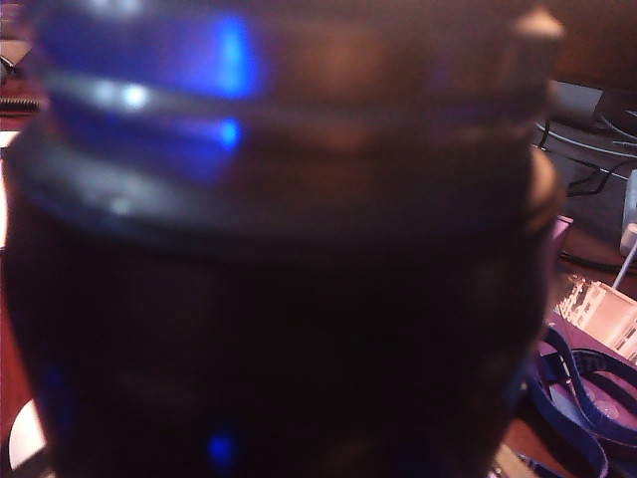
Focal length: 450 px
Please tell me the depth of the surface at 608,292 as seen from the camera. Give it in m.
0.344 m.

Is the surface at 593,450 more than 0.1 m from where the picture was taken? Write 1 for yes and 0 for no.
1

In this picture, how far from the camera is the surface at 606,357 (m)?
0.263 m.

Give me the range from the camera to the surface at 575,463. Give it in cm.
21.8 cm.

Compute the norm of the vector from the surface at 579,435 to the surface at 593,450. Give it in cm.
0.8 cm.

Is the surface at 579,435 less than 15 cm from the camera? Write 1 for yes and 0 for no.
0

